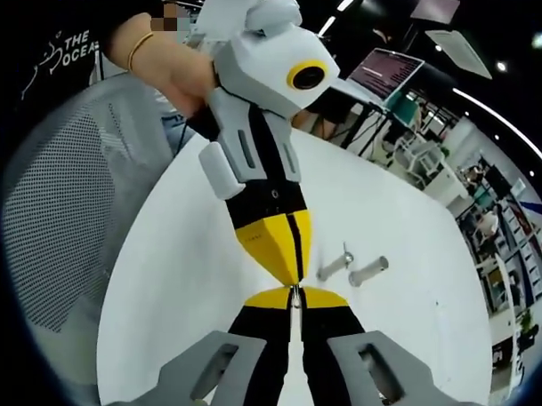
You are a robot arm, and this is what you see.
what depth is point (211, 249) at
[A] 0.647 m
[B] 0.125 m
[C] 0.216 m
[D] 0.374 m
C
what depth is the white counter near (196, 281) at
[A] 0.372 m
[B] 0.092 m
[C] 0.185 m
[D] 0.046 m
C
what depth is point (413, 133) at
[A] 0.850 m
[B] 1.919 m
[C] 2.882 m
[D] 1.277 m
C
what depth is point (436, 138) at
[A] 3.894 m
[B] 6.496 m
A
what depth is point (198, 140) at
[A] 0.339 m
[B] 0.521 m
A
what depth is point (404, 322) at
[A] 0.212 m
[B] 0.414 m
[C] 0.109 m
A
